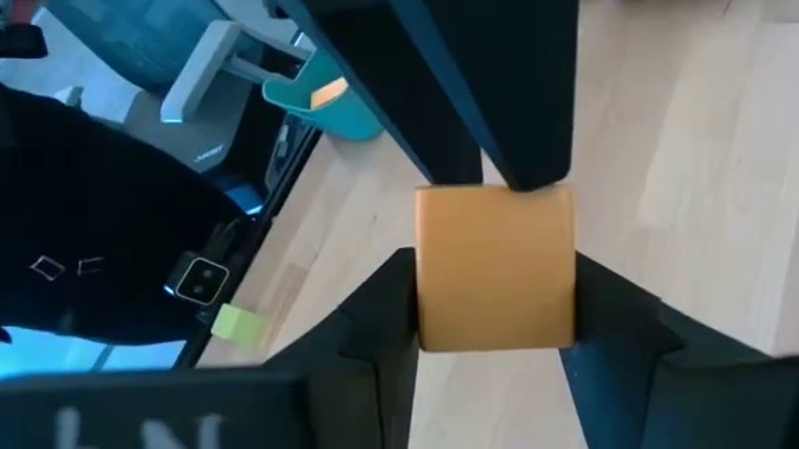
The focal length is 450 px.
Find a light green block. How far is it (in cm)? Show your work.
Position in the image: (239, 325)
Endpoints: (216, 318), (263, 334)
Size in the image = √((263 - 216)² + (334 - 318)²) = 50 px
Actual size ≈ 4.7 cm
Distance = focal length · actual size / size in the image = 450 · 4.7 / 50 = 42.3 cm
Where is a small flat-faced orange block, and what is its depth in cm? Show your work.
Position in the image: (495, 233)
Endpoints: (495, 188), (496, 349)
Size in the image = √((496 - 495)² + (349 - 188)²) = 161 px
Actual size ≈ 3.1 cm
Distance = focal length · actual size / size in the image = 450 · 3.1 / 161 = 8.7 cm
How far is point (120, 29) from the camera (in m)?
1.407
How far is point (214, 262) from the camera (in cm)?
48.5
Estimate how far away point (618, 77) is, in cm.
39.2
